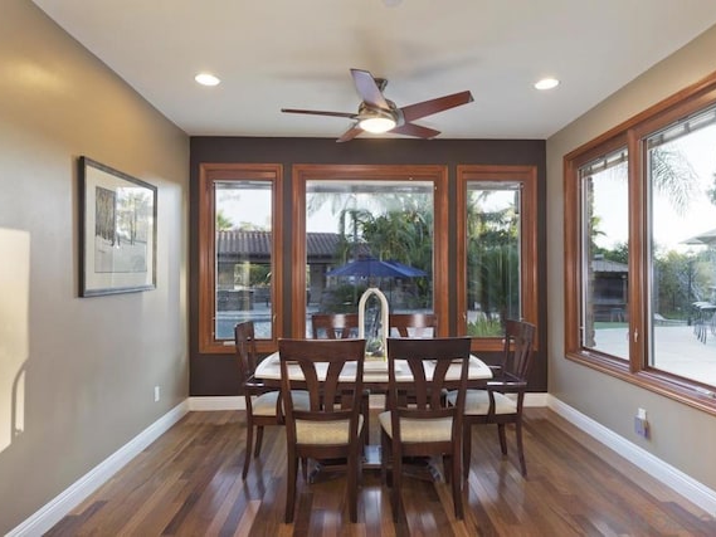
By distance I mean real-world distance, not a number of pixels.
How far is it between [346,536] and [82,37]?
325 cm

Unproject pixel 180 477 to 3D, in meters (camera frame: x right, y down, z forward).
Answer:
(-1.21, 1.43, 3.07)

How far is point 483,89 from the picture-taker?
3.44 meters

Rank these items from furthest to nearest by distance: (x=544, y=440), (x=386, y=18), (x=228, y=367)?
(x=228, y=367)
(x=544, y=440)
(x=386, y=18)

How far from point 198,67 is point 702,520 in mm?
4186

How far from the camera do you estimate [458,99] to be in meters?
2.74

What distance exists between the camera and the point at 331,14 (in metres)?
2.46

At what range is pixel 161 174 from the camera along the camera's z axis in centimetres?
397

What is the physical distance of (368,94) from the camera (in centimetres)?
268

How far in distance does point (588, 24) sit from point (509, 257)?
2577 millimetres

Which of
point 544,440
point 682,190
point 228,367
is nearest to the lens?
point 682,190

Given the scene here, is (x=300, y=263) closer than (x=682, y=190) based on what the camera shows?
No

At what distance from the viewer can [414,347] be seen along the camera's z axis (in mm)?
2389

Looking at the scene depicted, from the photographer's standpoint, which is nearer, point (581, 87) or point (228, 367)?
point (581, 87)

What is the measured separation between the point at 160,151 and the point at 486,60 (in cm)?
280

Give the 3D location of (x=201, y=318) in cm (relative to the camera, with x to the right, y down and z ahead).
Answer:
(-160, 52, 461)

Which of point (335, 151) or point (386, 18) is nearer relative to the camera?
point (386, 18)

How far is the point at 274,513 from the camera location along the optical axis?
2578mm

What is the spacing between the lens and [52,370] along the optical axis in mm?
2544

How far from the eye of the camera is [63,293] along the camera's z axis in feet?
8.70

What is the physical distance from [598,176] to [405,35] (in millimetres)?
2360

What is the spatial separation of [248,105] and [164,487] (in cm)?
294

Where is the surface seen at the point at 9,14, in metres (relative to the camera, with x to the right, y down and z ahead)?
(-1.72, -1.25, 2.23)
